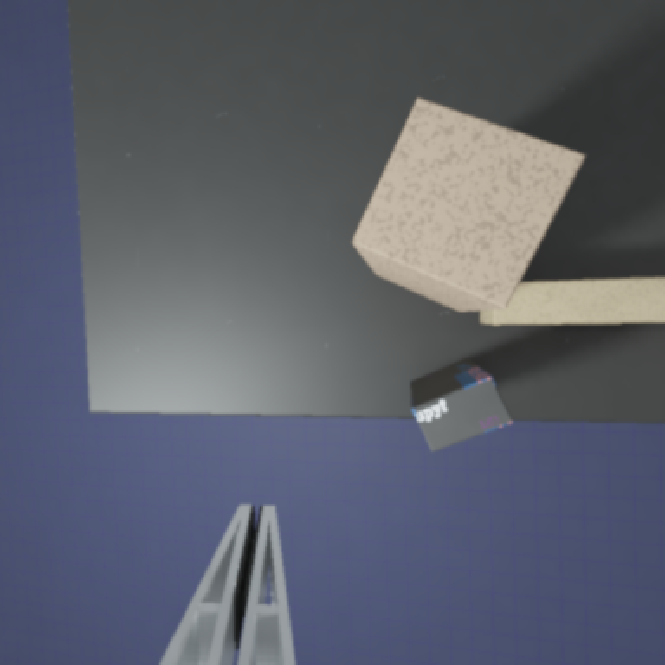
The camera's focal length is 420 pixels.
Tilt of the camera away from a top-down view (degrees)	10
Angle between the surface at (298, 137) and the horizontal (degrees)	0
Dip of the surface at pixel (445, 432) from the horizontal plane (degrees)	0
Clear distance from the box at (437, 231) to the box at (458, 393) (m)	0.03
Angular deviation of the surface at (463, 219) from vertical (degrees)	90
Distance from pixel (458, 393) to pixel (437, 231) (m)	0.09
